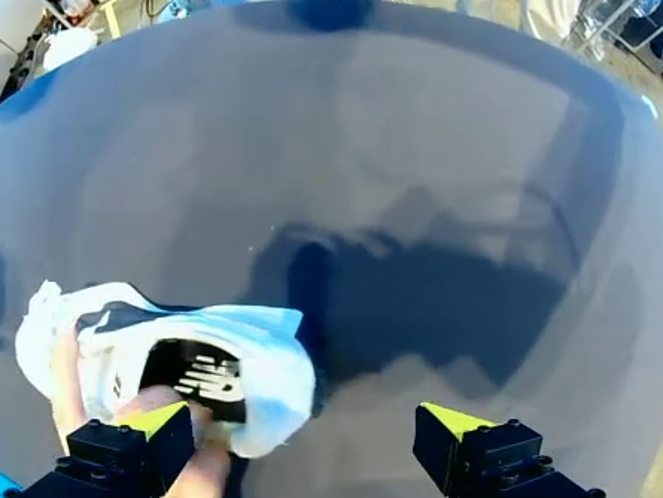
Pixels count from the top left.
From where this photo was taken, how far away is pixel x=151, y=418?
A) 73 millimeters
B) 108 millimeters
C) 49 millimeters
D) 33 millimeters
A)
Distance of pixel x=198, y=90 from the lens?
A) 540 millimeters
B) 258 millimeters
B)
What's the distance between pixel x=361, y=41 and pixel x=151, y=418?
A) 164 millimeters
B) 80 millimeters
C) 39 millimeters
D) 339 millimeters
D)
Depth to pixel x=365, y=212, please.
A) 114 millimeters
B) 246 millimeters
B)
